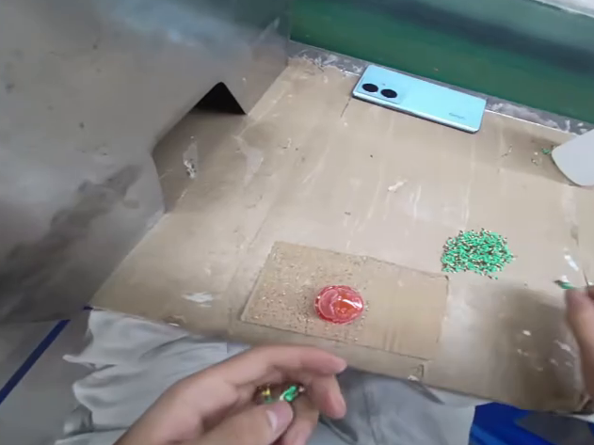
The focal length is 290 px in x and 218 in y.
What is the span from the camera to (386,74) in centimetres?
34.5

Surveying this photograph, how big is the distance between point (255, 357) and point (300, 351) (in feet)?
0.082

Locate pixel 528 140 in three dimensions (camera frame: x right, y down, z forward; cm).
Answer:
(29.1, -13.7, 33.1)

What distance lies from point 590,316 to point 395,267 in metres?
0.141

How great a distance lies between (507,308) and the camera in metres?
0.254

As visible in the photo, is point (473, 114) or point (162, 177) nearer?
point (162, 177)

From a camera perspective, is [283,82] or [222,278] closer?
[222,278]

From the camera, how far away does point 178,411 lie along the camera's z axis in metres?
0.150

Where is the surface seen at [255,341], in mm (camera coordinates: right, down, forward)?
(-30, 120, 238)

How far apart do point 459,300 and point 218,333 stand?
20.5cm

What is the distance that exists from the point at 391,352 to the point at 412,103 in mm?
344

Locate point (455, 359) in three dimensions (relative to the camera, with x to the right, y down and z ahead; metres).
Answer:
(0.129, 0.146, 0.235)

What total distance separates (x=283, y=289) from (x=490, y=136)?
336 millimetres

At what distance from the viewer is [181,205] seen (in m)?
0.278

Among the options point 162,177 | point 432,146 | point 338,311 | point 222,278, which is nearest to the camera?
point 338,311

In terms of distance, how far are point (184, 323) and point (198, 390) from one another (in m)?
0.094

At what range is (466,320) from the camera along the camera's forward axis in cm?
24.7

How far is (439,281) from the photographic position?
0.845 ft

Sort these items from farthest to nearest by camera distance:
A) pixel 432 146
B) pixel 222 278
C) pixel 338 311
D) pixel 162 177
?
1. pixel 432 146
2. pixel 162 177
3. pixel 222 278
4. pixel 338 311

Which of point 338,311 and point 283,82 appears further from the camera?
point 283,82

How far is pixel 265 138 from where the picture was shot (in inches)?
12.04

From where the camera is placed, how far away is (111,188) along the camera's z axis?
19.3 centimetres

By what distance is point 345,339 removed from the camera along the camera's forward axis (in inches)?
9.29
